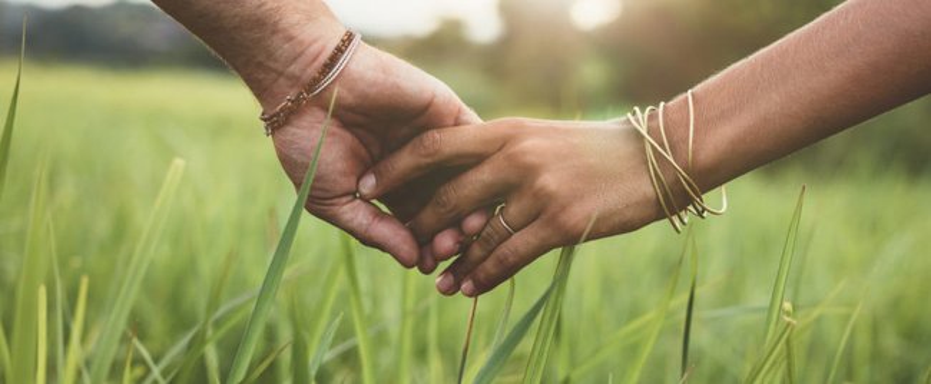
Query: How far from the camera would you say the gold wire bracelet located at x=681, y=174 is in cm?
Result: 68.2
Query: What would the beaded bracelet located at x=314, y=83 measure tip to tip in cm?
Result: 8.1
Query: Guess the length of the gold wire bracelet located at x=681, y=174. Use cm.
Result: 6.9
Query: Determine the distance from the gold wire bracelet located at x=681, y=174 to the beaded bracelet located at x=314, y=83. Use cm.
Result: 21.9
